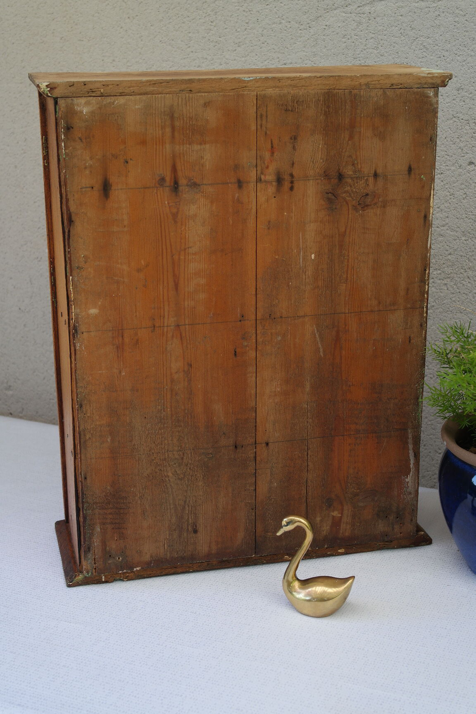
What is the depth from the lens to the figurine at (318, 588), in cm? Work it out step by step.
Edges: (276, 533), (339, 608)
Actual span parallel to the image plane ~ 10.8 cm
Span in the image = sqrt((339 - 276)**2 + (608 - 533)**2) = 98 px
Focal length ~ 1150 px
Depth = focal length * actual span / span in the image = 1150 * 10.8 / 98 = 126.7 cm
